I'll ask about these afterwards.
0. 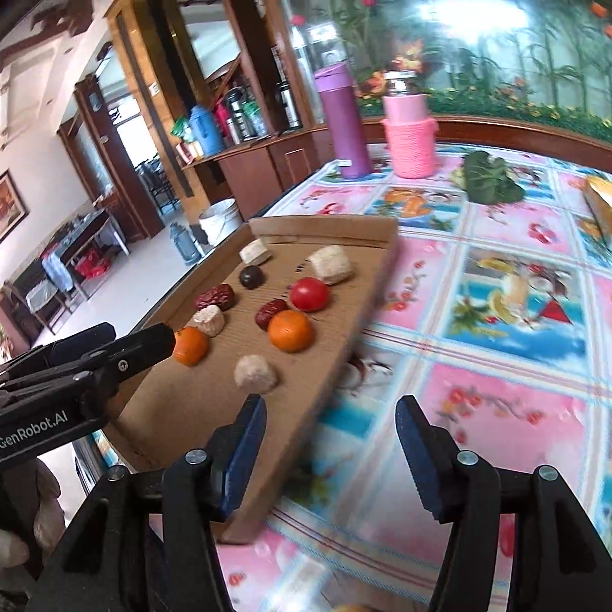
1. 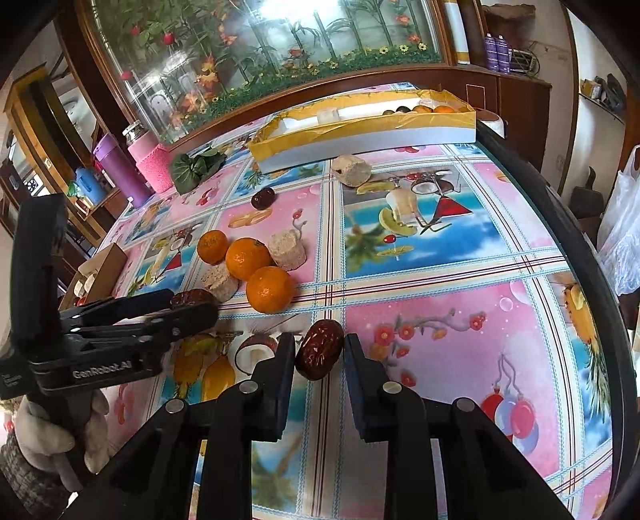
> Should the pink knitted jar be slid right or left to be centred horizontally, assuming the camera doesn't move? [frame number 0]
left
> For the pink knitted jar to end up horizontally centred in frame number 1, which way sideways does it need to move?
right
